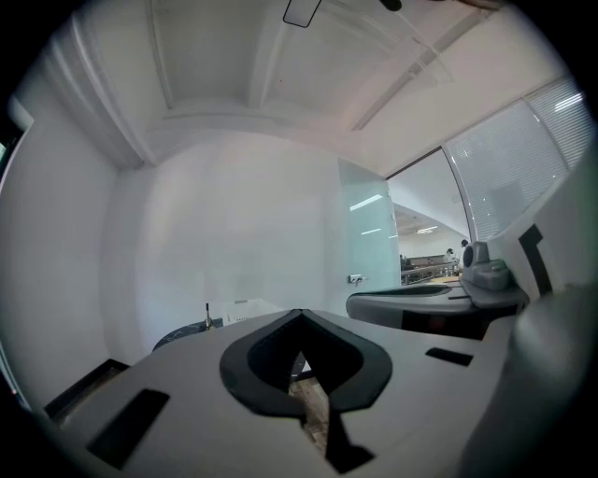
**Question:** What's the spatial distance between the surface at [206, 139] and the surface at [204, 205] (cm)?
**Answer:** ~77.1 cm

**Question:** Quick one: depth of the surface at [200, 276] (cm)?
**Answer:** ~71.3 cm

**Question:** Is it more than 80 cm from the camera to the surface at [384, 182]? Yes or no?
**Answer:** Yes

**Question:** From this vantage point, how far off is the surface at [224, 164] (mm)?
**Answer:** ~1156 mm

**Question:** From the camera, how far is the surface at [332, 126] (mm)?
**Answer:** ~1908 mm

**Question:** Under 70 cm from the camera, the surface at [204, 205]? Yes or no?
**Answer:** No

